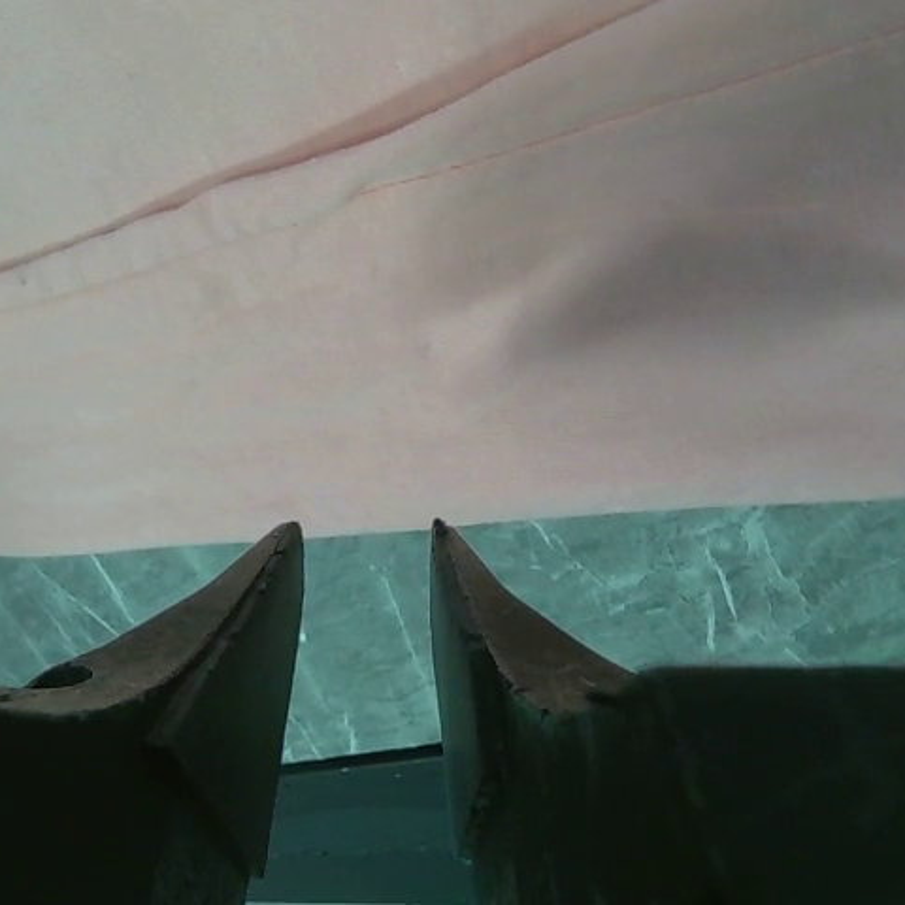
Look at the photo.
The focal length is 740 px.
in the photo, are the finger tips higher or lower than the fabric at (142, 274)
lower
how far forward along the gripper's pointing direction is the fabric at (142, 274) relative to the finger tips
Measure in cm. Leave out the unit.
8.1
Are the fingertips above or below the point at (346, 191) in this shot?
below
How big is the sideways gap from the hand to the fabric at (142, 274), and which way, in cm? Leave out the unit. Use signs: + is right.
-6.2
